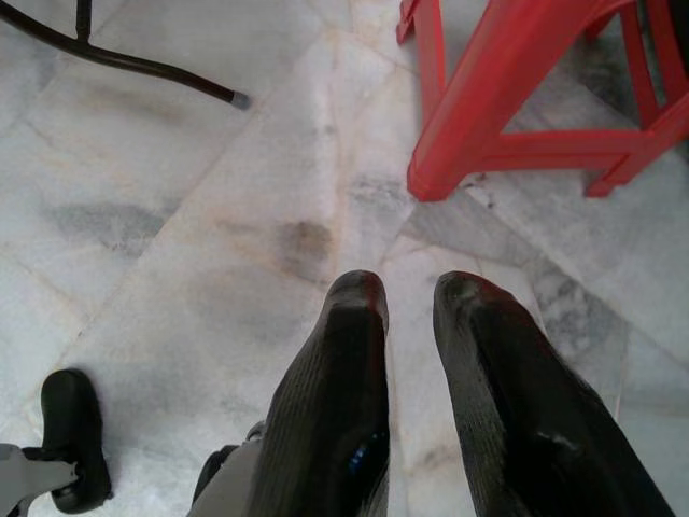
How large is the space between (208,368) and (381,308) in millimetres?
635

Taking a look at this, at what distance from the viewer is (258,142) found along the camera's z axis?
73.4 cm

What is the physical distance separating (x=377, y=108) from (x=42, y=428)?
0.720 m

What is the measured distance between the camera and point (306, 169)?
72.7cm

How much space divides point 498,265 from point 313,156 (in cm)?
35.5

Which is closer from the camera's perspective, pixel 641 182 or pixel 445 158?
pixel 445 158

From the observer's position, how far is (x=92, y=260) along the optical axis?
2.247ft

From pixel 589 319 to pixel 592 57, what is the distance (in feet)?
1.588

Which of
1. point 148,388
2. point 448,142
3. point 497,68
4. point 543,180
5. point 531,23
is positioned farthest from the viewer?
point 543,180

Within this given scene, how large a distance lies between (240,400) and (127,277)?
0.262 m

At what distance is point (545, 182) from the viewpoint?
2.426ft

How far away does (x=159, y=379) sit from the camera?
2.131ft

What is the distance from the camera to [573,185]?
740 millimetres

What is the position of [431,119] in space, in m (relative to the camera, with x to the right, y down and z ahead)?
(0.114, -0.184, 0.591)

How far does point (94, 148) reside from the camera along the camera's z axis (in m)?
0.725

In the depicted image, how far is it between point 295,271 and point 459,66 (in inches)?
14.77

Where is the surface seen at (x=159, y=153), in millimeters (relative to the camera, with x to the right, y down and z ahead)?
(-313, -169, 726)

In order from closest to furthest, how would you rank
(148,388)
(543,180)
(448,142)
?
1. (448,142)
2. (148,388)
3. (543,180)

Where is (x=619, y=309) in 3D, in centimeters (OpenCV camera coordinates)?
(44.4, 9.0, 70.8)

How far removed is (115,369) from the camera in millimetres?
651

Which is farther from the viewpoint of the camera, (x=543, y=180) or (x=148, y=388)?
(x=543, y=180)

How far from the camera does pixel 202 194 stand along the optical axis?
712mm
